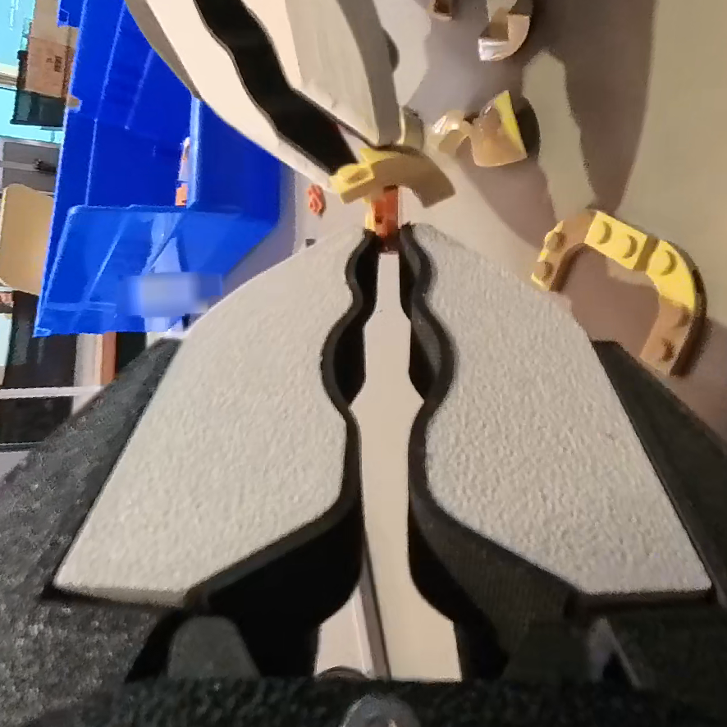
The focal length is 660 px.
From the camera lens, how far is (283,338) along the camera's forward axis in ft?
0.314

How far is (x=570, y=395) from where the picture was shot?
0.280 feet

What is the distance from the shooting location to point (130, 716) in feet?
0.179

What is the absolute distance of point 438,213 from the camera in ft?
0.703

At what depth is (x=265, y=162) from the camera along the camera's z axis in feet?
1.147

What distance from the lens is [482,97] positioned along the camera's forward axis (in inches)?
7.60

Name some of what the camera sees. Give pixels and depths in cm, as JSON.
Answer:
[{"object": "tan arch", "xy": [624, 281], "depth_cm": 14.4}]

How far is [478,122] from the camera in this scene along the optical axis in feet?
0.590

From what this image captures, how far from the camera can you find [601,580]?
2.61 inches
